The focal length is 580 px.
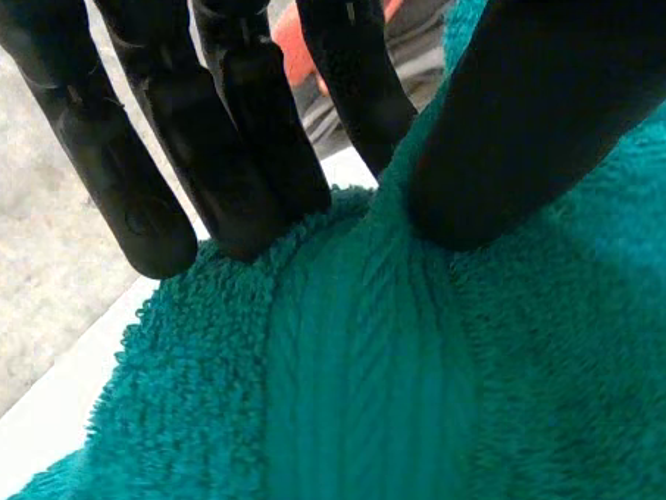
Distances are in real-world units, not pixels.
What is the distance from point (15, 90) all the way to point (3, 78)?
17mm

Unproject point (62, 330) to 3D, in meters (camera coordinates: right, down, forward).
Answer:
(-0.298, 0.088, 0.623)

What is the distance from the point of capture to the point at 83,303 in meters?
0.65

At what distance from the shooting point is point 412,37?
1.437ft

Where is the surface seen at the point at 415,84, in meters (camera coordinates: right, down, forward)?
(0.063, -0.127, 0.449)

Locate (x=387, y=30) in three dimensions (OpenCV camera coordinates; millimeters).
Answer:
(41, -167, 445)

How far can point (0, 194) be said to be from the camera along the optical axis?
61.2 centimetres

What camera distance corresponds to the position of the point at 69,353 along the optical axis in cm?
60.1

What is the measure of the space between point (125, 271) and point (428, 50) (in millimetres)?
450

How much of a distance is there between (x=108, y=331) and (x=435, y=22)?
411 mm

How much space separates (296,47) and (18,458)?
378mm

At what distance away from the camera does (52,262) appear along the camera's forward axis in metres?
0.63

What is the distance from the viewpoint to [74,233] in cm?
65.9

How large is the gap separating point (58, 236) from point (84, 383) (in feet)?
0.83

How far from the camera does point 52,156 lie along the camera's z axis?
2.174 ft

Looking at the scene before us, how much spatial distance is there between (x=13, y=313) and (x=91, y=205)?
0.519ft

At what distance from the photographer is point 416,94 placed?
1.489 ft

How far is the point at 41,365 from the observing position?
1.961 feet
